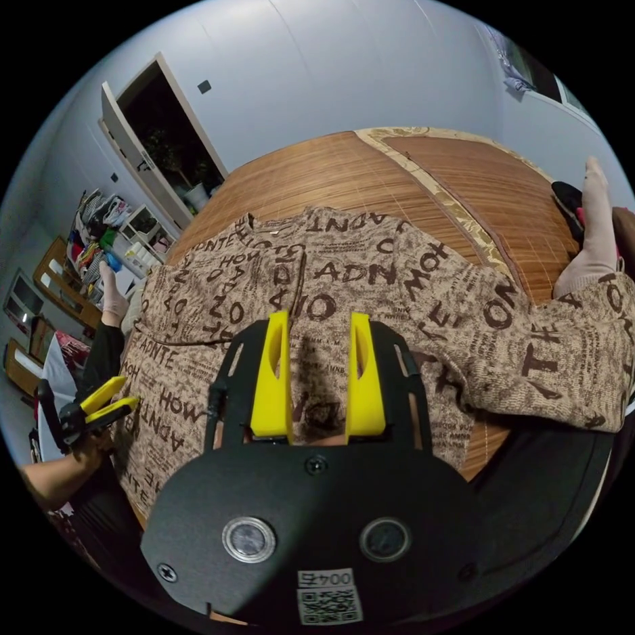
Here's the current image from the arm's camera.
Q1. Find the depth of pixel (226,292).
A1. 30.2 cm

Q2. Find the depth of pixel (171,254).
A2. 51.3 cm

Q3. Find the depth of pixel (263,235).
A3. 35.9 cm

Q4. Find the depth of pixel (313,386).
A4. 18.5 cm

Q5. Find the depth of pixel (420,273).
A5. 20.4 cm

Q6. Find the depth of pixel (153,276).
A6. 36.4 cm

